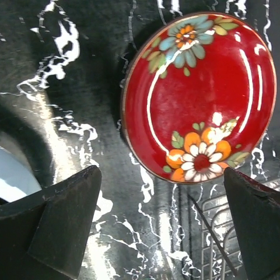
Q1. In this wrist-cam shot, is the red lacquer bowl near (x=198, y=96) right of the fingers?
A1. Yes

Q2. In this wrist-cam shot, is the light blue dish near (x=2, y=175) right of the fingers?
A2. No

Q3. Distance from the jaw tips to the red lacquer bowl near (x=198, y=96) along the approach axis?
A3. 0.091 m

